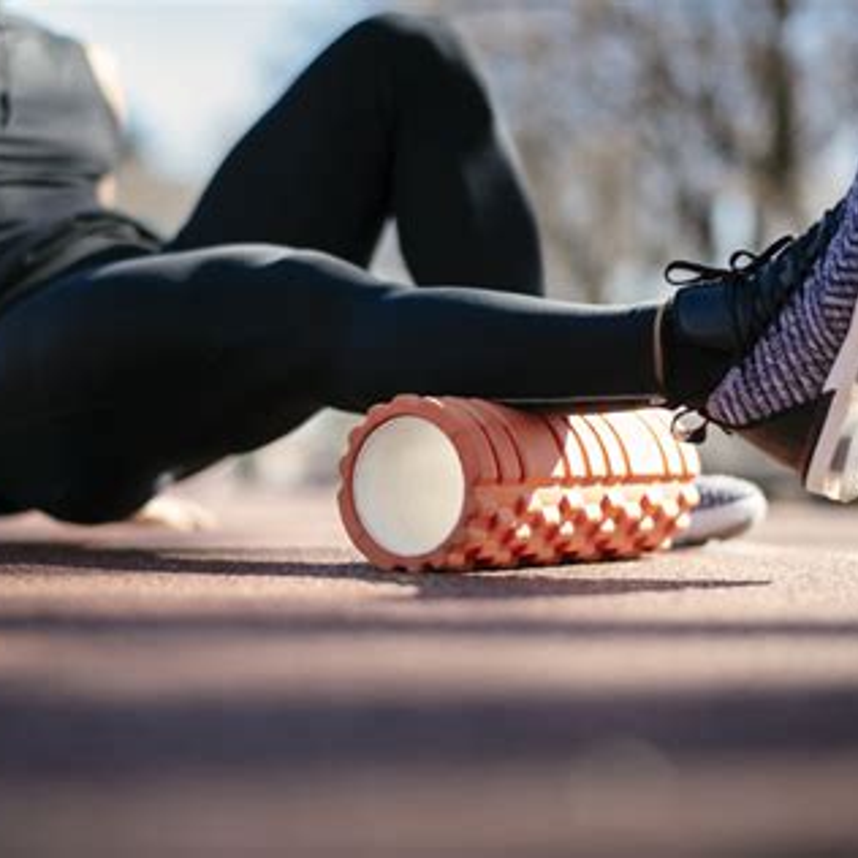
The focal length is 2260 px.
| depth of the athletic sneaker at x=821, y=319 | 1.69 metres |
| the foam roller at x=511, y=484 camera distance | 1.84 metres |
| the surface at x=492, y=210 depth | 2.17 metres |
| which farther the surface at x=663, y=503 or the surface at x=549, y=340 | the surface at x=663, y=503 |
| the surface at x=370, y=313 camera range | 1.84 metres |
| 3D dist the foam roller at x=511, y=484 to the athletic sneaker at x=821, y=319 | 0.30 metres |
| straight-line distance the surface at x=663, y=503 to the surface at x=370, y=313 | 0.38 metres |
